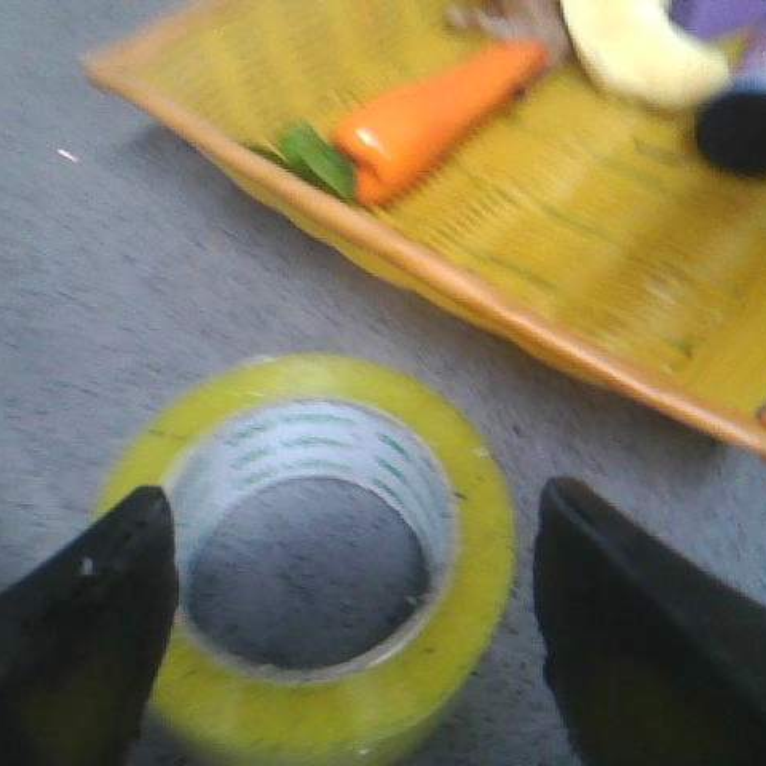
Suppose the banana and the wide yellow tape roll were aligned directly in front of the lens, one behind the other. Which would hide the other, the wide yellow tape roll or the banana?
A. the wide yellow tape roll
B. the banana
A
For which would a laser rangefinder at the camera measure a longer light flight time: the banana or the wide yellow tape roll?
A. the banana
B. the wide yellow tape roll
A
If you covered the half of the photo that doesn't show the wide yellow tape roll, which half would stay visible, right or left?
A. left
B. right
A
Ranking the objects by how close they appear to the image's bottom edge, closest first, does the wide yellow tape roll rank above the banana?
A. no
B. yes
B
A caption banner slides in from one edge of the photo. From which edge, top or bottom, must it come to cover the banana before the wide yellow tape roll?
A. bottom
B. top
B
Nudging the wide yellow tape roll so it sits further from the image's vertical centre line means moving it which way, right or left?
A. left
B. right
A
